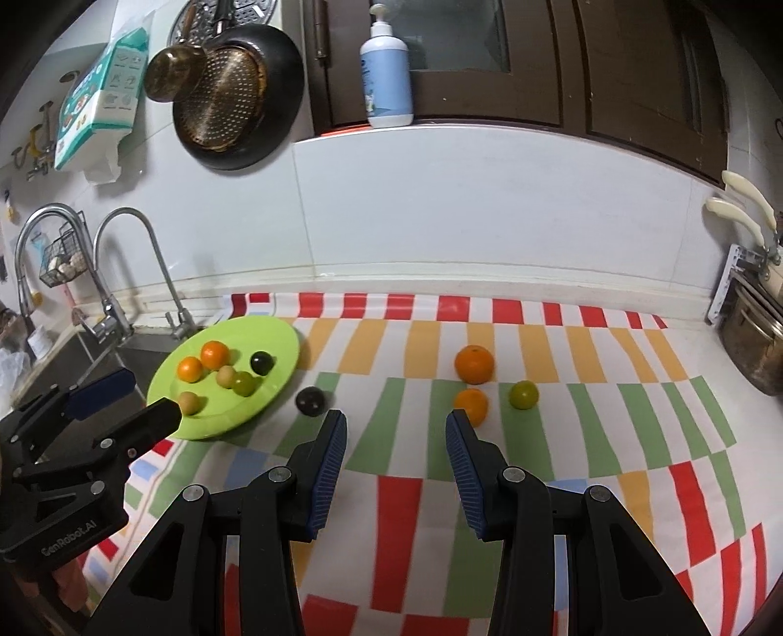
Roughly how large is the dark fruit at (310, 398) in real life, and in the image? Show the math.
Physical span ≈ 2.9 cm
Endpoints: (310, 386), (310, 416)
Span in the image = 416 - 386 = 30 px
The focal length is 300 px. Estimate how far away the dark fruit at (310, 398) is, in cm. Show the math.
Depth = focal length × physical span / span in the image = 300 × 2.9 / 30 = 29.0 cm
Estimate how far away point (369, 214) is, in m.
0.38
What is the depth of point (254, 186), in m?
0.36
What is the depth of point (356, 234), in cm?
39.9
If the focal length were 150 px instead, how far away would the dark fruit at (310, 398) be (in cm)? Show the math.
Depth = focal length × physical span / span in the image = 150 × 2.9 / 30 = 14.5 cm
